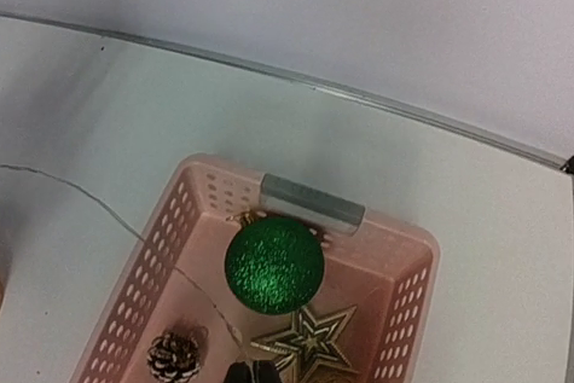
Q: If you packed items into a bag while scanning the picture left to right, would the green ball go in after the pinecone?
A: yes
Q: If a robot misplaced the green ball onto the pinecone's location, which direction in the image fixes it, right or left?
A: right
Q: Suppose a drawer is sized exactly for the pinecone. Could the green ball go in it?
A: no
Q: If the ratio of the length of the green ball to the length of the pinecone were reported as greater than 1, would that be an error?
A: no
